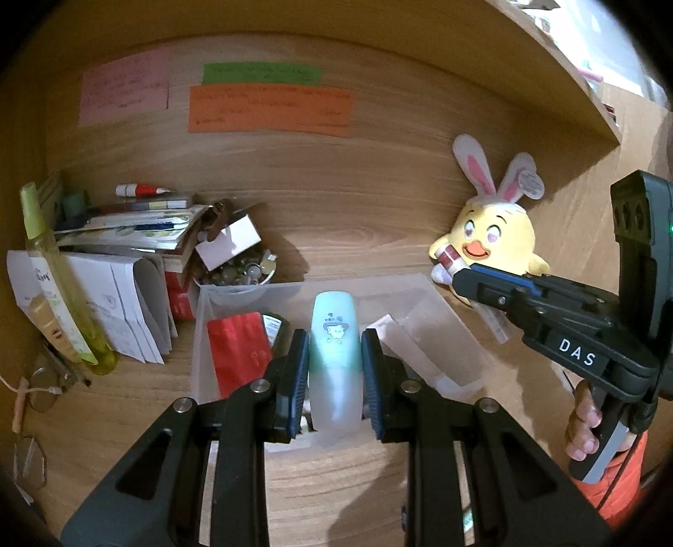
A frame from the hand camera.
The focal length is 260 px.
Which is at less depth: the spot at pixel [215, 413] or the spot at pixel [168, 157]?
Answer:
The spot at pixel [215, 413]
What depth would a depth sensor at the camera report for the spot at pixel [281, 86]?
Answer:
24.6 cm
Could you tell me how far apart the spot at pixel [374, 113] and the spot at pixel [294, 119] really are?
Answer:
10.6 cm
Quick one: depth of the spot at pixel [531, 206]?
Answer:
34.4 cm
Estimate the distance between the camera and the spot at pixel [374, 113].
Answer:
29.5 cm
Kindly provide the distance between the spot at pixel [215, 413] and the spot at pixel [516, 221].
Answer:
40.7 cm
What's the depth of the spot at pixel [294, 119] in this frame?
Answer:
27.7 cm
